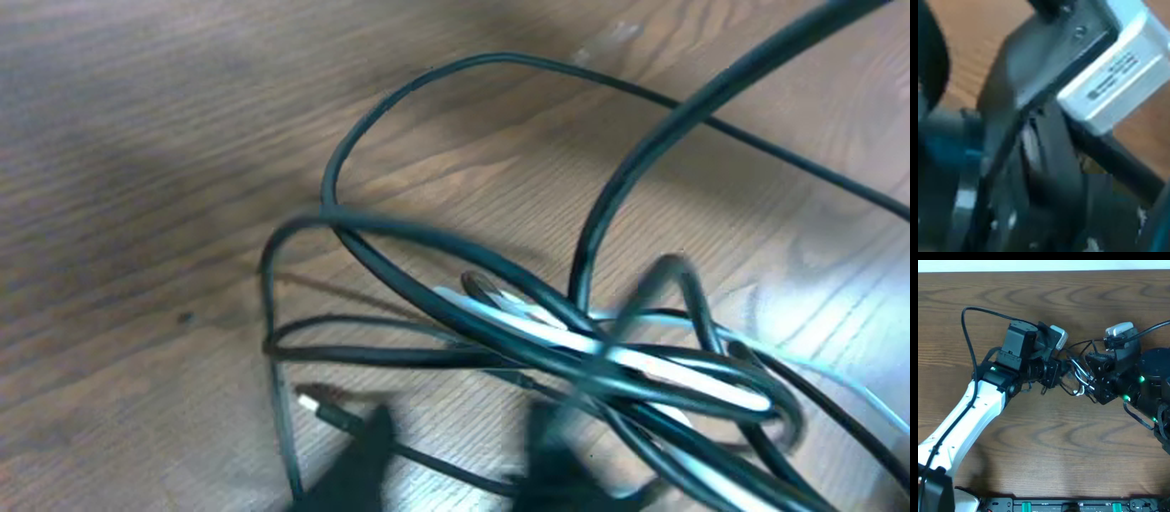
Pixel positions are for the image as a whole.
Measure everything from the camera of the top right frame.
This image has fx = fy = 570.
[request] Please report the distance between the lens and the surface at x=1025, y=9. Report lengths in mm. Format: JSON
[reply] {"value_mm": 609}
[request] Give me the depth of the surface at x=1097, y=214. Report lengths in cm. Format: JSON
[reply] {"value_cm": 20.1}
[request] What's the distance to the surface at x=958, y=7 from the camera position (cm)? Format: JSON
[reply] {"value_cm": 65.0}
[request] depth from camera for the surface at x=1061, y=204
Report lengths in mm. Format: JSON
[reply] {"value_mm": 190}
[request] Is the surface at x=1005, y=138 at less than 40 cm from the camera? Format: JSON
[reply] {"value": true}
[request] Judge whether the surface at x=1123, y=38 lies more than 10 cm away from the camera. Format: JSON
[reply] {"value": true}
